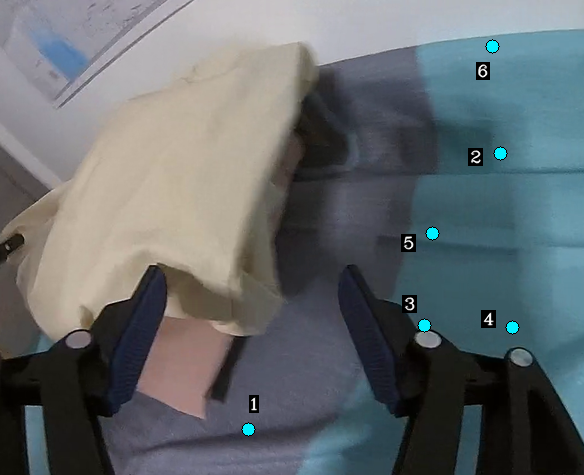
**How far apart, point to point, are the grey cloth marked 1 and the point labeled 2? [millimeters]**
Approximately 195 mm

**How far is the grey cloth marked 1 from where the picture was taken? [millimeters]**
Approximately 154 mm

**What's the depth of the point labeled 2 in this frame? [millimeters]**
Approximately 163 mm

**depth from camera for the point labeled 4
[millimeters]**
Approximately 118 mm

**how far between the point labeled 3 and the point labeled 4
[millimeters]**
Approximately 40 mm

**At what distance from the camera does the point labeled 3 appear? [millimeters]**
Approximately 142 mm

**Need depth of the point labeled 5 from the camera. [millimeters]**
Approximately 164 mm

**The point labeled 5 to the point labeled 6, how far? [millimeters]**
Approximately 119 mm

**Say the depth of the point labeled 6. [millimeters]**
Approximately 157 mm

